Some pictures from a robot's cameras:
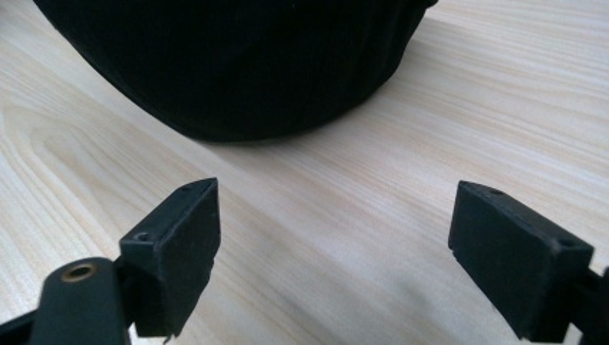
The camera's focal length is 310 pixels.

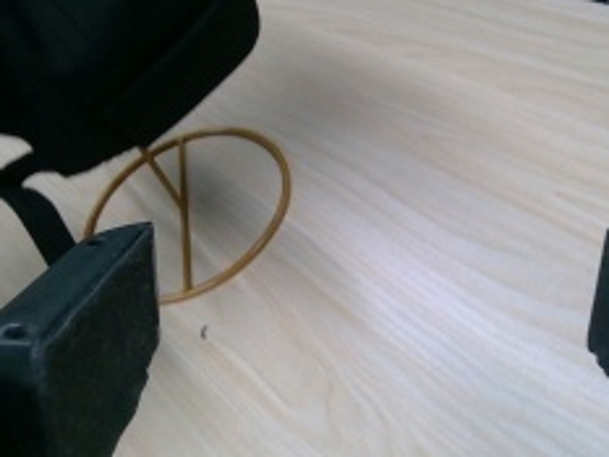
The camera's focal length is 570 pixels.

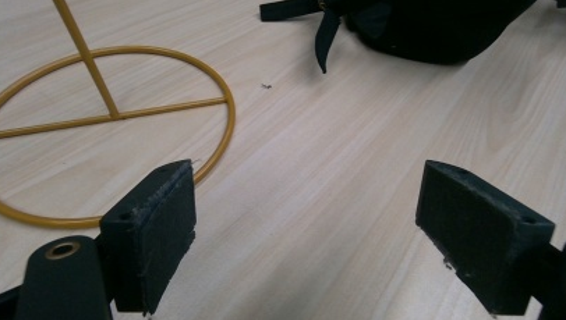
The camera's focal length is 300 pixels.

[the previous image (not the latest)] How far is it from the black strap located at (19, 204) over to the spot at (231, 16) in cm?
Approx. 14.0 centimetres

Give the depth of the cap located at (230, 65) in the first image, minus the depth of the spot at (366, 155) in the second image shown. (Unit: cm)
-28.0 centimetres

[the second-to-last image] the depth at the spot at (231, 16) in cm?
Approx. 24.1 centimetres

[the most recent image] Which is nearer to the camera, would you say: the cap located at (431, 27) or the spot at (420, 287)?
The spot at (420, 287)

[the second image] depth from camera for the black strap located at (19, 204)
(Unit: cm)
Approx. 28.0 centimetres

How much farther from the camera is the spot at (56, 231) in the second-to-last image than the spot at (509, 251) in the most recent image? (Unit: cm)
21.9 centimetres

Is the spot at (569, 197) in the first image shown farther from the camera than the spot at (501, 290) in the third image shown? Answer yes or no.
Yes

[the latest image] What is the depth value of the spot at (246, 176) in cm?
Approx. 18.1 centimetres

